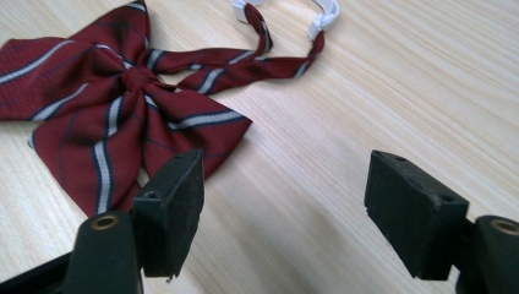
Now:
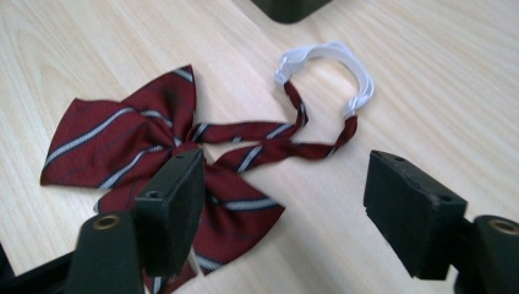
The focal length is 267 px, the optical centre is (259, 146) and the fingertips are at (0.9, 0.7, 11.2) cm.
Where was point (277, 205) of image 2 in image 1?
[242, 117]
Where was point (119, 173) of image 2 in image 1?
[59, 102]
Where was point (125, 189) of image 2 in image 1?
[65, 118]
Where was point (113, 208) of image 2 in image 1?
[51, 138]
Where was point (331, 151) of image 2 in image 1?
[298, 69]
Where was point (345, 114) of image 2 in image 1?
[311, 34]
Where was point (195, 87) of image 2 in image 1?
[148, 19]
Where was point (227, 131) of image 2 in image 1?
[185, 58]
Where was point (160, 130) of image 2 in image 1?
[109, 57]
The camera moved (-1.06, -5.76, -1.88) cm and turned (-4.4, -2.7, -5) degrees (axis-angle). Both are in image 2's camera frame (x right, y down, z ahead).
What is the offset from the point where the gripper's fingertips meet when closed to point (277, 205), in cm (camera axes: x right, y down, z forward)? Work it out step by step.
In image 1: (242, 117)
Lens distortion: small
With the camera's turn undone = (242, 117) rotated by (4.4, 2.7, 5) degrees = (258, 95)
Disparity in y = 95 − 205 = -110 px
Pixels from centre = 95 − 146 = -51 px
Depth = (focal length × move down − pixels from centre × move ahead) ÷ disparity = (267 × (-5.76) − (-51) × (-1.88)) ÷ (-110) = (-1537.92 − 95.88) ÷ (-110) = -1633.8 ÷ (-110) = 14.9 cm
Right of the camera = (x − centre x) × depth ÷ focal length = (277 − 259) × 14.9 ÷ 267 = 1.0 cm
Down from the camera = (y − centre y) × depth ÷ focal length = (205 − 146) × 14.9 ÷ 267 = 3.3 cm
From the fingertips = (right, down, depth) − fingertips = (1.0, 3.3, 14.9) − (0.9, 0.7, 11.2) = (0.1, 2.6, 3.7) cm
If I closed now, would that point be between the fingertips? no
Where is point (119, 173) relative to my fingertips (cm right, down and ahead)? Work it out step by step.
In image 1: (59, 102)
Lens distortion: small
With the camera's turn undone = (59, 102) rotated by (4.4, 2.7, 5) degrees = (80, 66)
Disparity in y = 66 − 173 = -107 px
Pixels from centre = 66 − 146 = -80 px
Depth = (focal length × move down − pixels from centre × move ahead) ÷ disparity = (267 × (-5.76) − (-80) × (-1.88)) ÷ (-107) = (-1537.92 − 150.4) ÷ (-107) = -1688.32 ÷ (-107) = 15.8 cm
Right of the camera = (x − centre x) × depth ÷ focal length = (119 − 259) × 15.8 ÷ 267 = -8.3 cm
Down from the camera = (y − centre y) × depth ÷ focal length = (173 − 146) × 15.8 ÷ 267 = 1.6 cm
From the fingertips = (right, down, depth) − fingertips = (-8.3, 1.6, 15.8) − (0.9, 0.7, 11.2) = (-9.2, 0.9, 4.6) cm
If I closed now, would that point be between the fingertips? no
